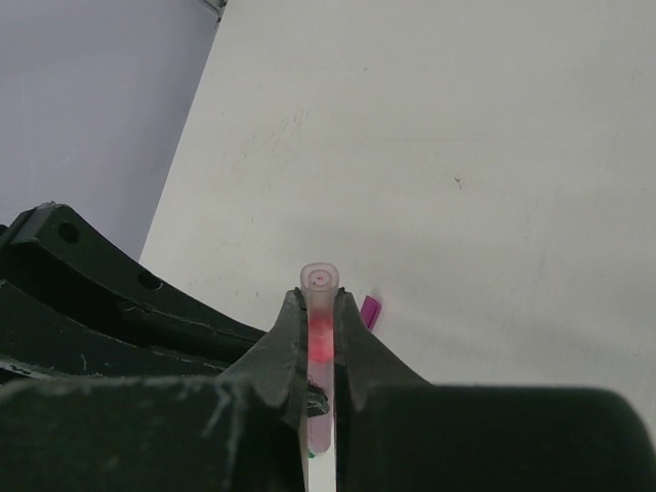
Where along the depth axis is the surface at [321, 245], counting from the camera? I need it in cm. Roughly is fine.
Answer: 43 centimeters
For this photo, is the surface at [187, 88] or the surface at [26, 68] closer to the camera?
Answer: The surface at [26, 68]
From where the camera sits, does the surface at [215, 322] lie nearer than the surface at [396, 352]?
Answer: Yes
